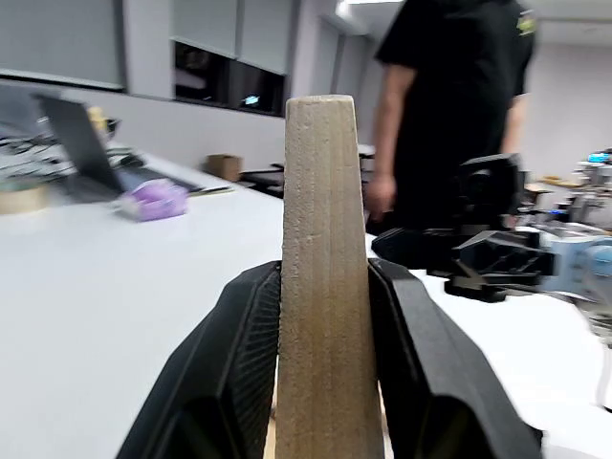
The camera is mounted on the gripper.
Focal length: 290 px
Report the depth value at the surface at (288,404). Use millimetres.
approximately 77 millimetres

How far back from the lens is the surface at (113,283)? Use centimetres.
approximately 43.4 centimetres

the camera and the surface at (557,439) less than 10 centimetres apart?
nope

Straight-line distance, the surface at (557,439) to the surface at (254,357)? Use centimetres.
approximately 38.7 centimetres

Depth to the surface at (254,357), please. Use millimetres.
approximately 66 millimetres

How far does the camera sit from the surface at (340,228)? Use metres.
approximately 0.092 metres

